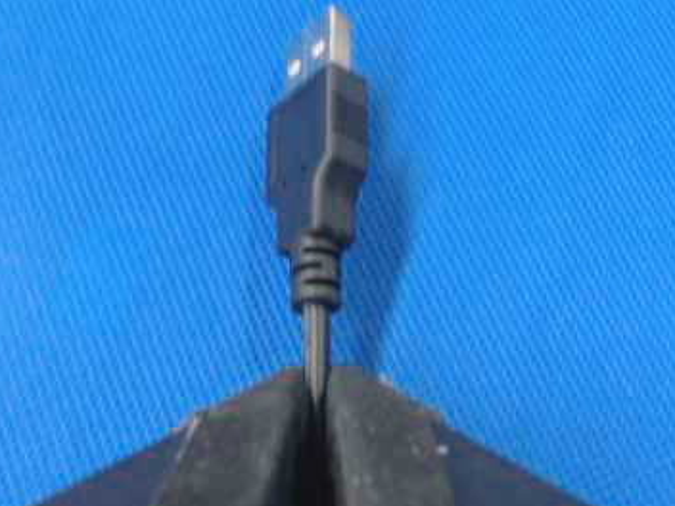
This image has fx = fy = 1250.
The depth at the point at <269, 261> is 0.163 m.
The segment joining the point at <539, 186> and the point at <102, 171> has a length of 0.058 m.
The distance separating the point at <269, 261> and the point at <503, 261> is roughly 0.030 m.
The distance from the point at <25, 75> to the point at <465, 75> is 0.061 m.
The depth at the point at <25, 75> is 0.175 m.
The range from the camera to the point at <409, 303> is 0.164 m.
Seen from the camera, the point at <503, 261> lies at a depth of 0.160 m.
